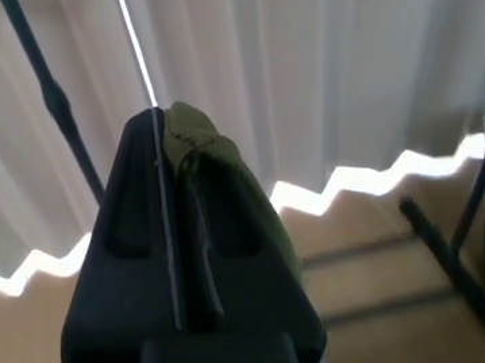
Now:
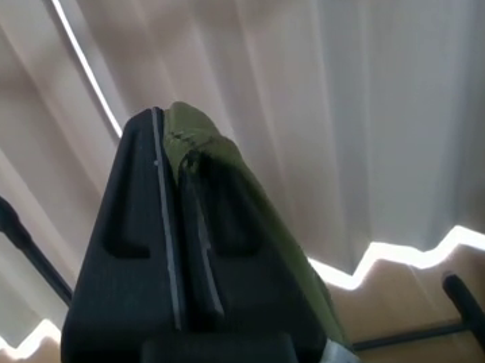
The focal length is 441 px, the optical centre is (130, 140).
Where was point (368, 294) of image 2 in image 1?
[333, 216]
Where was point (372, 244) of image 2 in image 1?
[337, 168]
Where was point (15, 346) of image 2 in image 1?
[5, 283]
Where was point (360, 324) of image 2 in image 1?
[327, 241]
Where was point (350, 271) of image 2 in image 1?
[319, 191]
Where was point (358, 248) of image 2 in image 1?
[327, 172]
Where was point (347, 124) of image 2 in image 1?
[334, 53]
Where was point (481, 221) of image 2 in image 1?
[427, 145]
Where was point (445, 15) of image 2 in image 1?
out of view
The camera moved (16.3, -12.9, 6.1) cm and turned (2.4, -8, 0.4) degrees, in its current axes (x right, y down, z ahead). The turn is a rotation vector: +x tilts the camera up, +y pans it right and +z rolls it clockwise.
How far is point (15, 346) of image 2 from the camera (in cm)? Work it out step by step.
Same point in image 1: (5, 283)
Lens distortion: small
With the camera's turn undone = (5, 283) rotated by (-2.4, 8, -0.4) degrees = (69, 300)
Disparity in x = 69 - 15 = 54 px
Pixels from centre = 69 - 130 = -61 px
Depth = (focal length × move right - pixels from centre × move ahead) / disparity = (441 × 16.3 - (-61) × 6.1) / 54 = (7188.3 - (-372.1)) / 54 = 7560.4 / 54 = 140.0 cm
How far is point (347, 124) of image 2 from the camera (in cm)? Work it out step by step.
Same point in image 1: (334, 53)
Lens distortion: small
With the camera's turn undone = (334, 53) rotated by (-2.4, 8, -0.4) degrees = (412, 64)
Disparity in x = 412 - 347 = 65 px
Pixels from centre = 412 - 130 = 282 px
Depth = (focal length × move right - pixels from centre × move ahead) / disparity = (441 × 16.3 - 282 × 6.1) / 65 = (7188.3 - 1720.2) / 65 = 5468.1 / 65 = 84.1 cm
